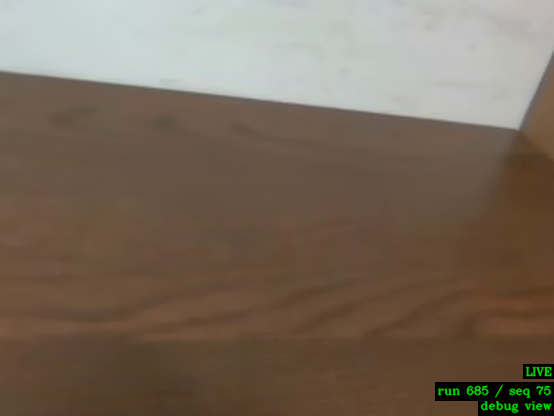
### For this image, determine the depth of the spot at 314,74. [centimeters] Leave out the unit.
61.9

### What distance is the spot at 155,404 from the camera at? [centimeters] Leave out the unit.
27.2

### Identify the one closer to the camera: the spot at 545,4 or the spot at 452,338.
spot at 452,338

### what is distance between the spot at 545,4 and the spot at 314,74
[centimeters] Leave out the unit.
26.6

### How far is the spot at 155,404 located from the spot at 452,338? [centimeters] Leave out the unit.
18.7

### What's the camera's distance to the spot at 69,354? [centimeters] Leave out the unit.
28.5

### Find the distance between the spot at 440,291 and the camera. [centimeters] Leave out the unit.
39.9

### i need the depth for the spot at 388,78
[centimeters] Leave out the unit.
64.2

